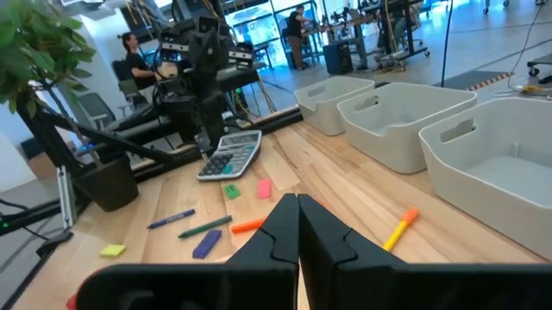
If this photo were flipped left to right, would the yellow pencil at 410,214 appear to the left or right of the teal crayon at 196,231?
Left.
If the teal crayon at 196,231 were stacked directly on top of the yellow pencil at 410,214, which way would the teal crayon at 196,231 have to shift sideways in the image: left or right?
Right.
